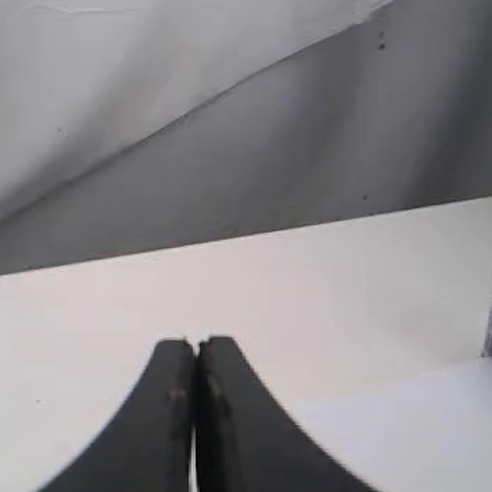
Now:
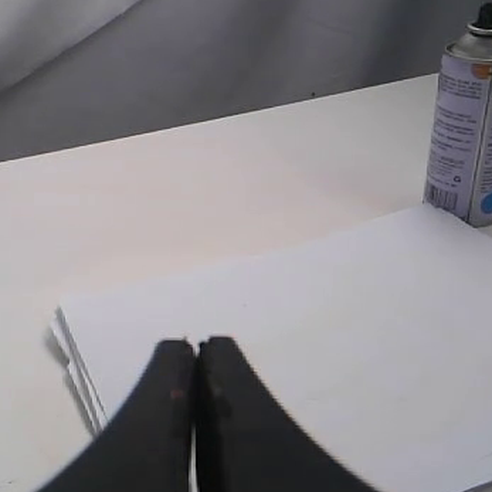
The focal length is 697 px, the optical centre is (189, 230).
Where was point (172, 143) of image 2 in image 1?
[225, 261]
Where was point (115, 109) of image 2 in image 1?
[168, 206]
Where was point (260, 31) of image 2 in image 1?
[314, 136]
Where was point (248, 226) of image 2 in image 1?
[302, 366]
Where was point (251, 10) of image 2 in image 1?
[307, 116]
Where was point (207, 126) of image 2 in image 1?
[261, 243]
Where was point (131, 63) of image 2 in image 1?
[186, 162]
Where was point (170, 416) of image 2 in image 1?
on the gripper
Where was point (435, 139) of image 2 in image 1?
out of view
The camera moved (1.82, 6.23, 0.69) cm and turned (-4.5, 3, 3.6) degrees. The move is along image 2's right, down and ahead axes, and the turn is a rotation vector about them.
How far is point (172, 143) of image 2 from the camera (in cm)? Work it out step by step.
In image 1: (225, 261)
Lens distortion: small
Corrected for the turn = (225, 261) rotated by (4.5, -3, -3.6) degrees = (189, 205)
Parallax in y = 205 − 143 = 62 px
Pixels from centre = 205 − 230 = -25 px
Depth = (focal length × move down − pixels from centre × move ahead) / parallax = (697 × 6.23 − (-25) × 0.69) / 62 = (4342.31 − (-17.25)) / 62 = 4359.56 / 62 = 70.3 cm
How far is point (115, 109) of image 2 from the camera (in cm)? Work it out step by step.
In image 1: (168, 206)
Lens distortion: small
Corrected for the turn = (168, 206) rotated by (4.5, -3, -3.6) degrees = (128, 153)
Parallax in y = 153 − 109 = 44 px
Pixels from centre = 153 − 230 = -77 px
Depth = (focal length × move down − pixels from centre × move ahead) / parallax = (697 × 6.23 − (-77) × 0.69) / 44 = (4342.31 − (-53.13)) / 44 = 4395.44 / 44 = 99.9 cm
